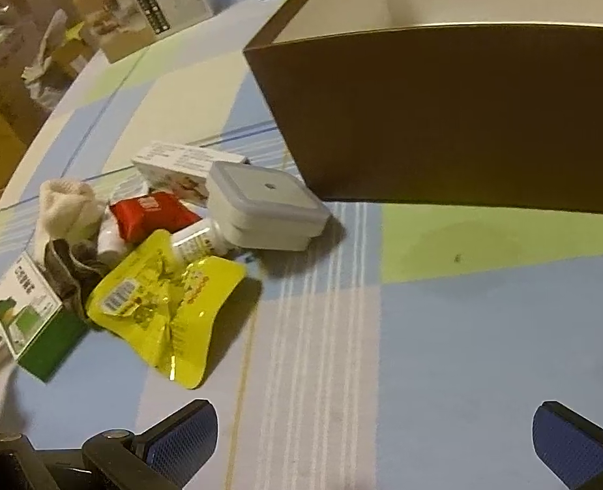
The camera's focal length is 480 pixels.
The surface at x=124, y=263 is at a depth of thirty-two centimetres.
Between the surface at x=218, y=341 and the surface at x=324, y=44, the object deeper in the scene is the surface at x=218, y=341.
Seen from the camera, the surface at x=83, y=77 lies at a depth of sixty-nine centimetres.
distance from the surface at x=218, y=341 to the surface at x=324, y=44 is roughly seventeen centimetres
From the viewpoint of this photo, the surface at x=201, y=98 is forty-nine centimetres away.
